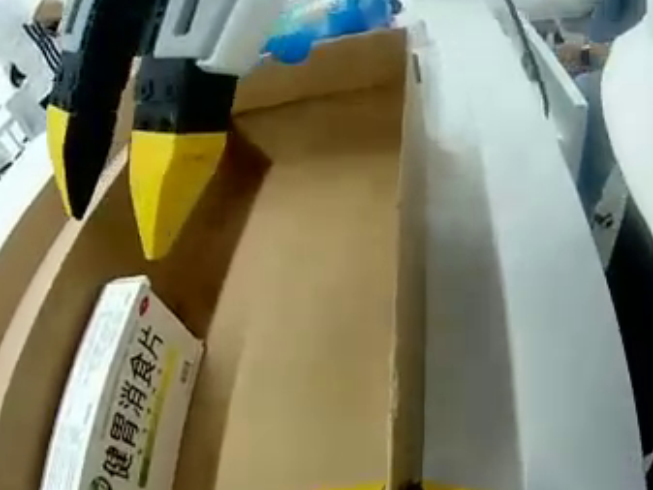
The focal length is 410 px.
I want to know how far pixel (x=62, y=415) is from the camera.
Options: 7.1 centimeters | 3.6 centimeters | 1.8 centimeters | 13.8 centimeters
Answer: 13.8 centimeters
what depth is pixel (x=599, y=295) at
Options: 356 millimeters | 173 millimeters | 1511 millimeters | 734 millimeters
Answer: 173 millimeters
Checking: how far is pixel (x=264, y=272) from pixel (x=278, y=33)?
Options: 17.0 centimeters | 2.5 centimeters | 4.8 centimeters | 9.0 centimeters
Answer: 17.0 centimeters
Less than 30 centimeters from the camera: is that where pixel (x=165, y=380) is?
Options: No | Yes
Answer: Yes
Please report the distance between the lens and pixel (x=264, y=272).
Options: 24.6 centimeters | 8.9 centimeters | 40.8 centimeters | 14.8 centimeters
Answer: 24.6 centimeters
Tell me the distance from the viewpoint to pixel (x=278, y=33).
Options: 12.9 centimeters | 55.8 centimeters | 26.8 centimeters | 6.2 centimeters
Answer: 26.8 centimeters
